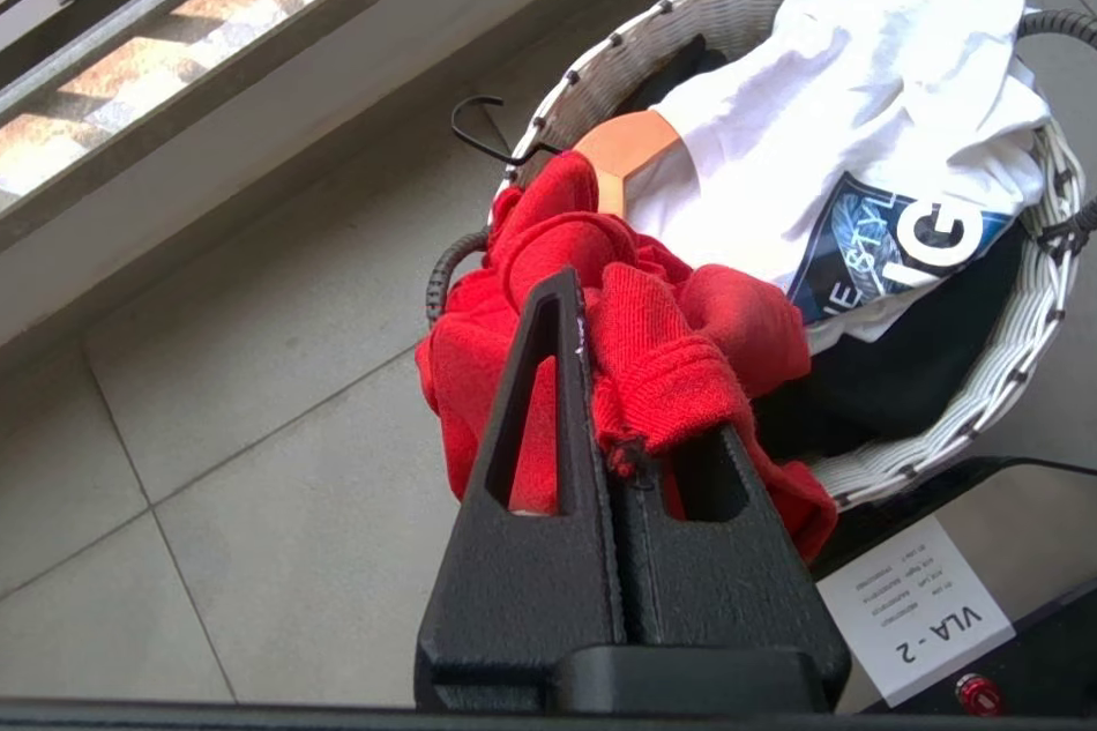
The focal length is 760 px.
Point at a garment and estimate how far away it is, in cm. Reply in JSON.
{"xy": [862, 178], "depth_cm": 46.4}
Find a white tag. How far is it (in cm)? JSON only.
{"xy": [908, 599], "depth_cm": 51.3}
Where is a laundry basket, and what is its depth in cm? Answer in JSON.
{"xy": [723, 10], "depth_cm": 51.7}
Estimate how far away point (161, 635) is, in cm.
87.9
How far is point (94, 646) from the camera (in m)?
0.893
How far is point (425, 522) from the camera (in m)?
0.835
